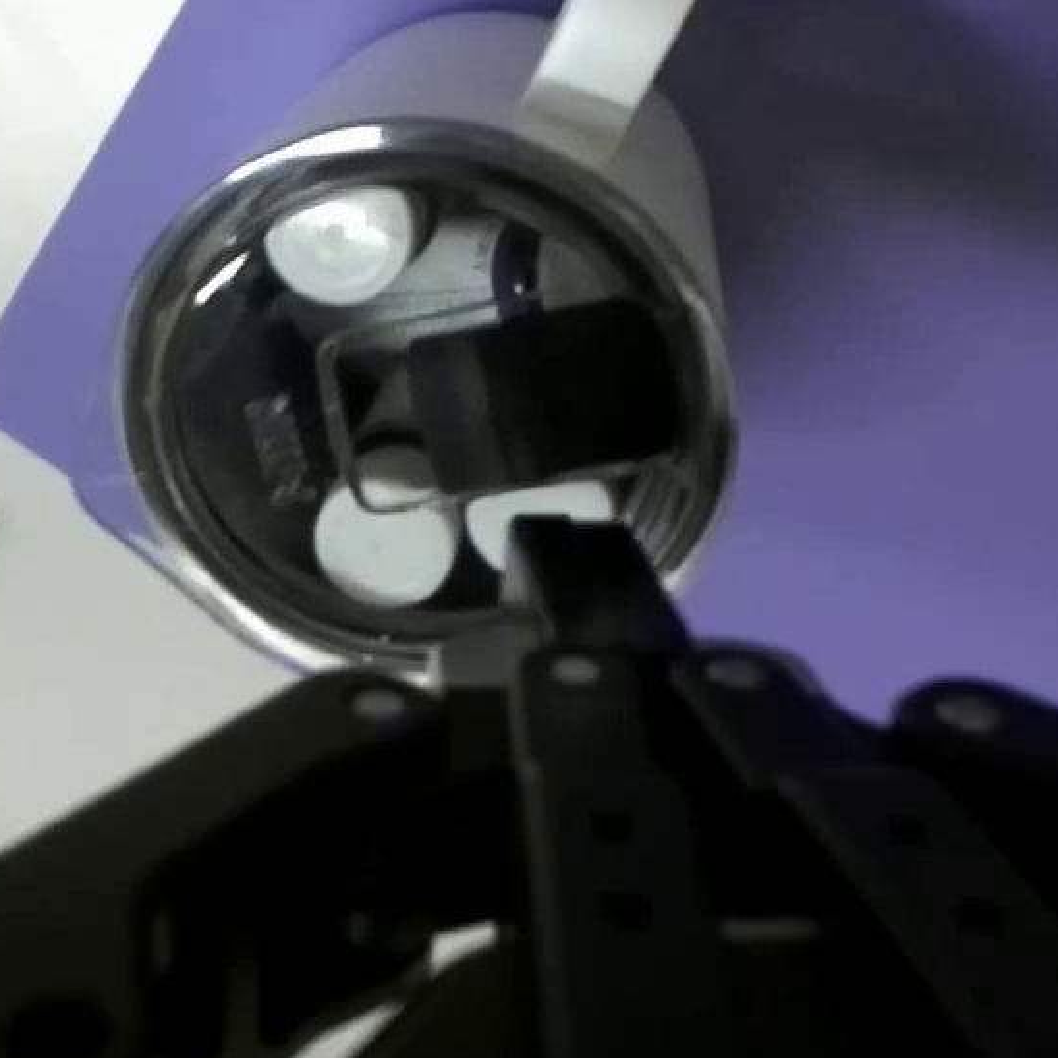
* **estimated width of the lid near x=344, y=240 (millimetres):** 21
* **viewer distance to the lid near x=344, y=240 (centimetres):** 19.7
